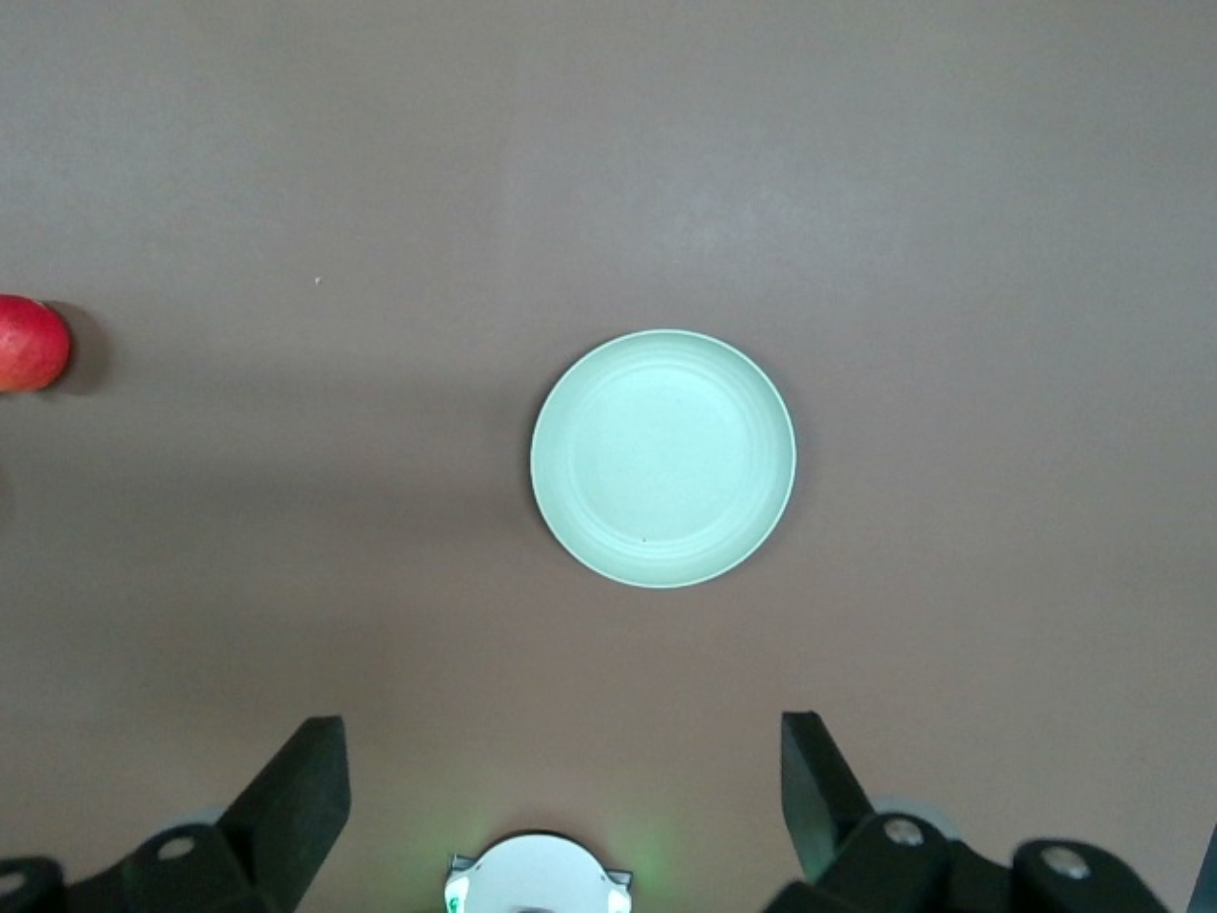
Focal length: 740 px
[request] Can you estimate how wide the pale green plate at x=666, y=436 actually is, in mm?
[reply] 227
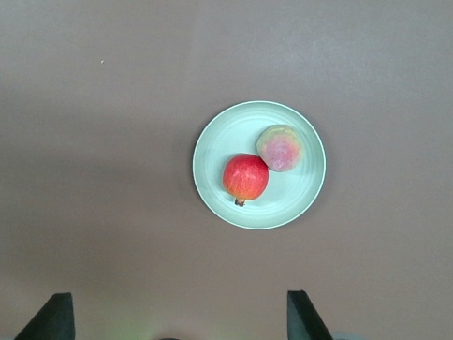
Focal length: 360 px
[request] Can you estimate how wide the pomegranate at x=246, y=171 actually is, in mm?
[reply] 77
